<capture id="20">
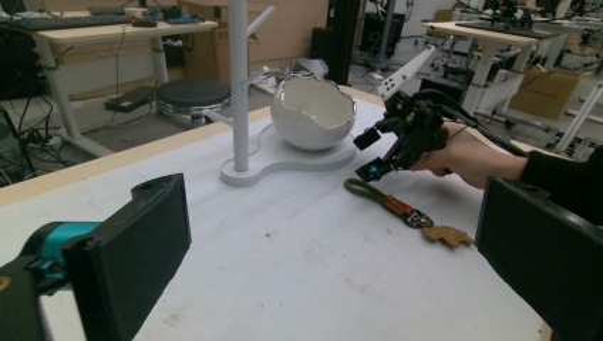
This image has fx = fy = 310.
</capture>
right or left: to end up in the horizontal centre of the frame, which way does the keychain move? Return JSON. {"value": "left"}
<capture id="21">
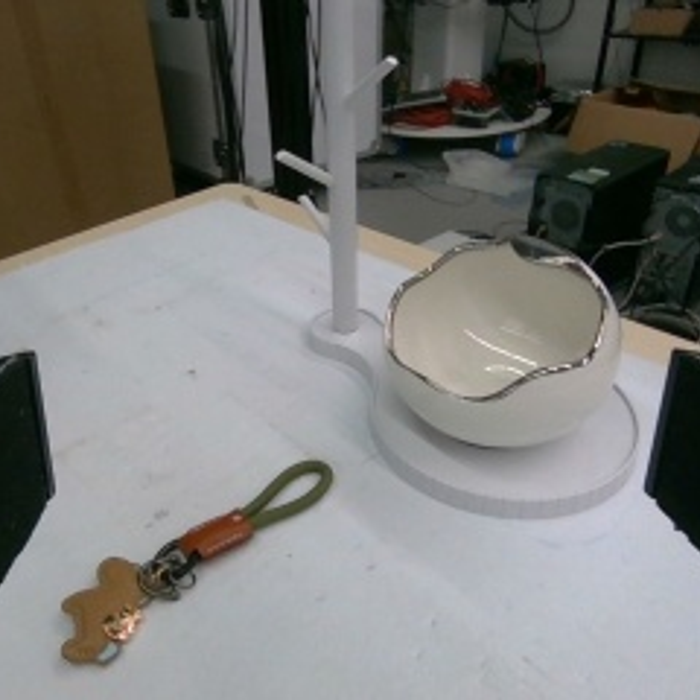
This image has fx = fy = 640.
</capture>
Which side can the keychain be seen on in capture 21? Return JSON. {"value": "left"}
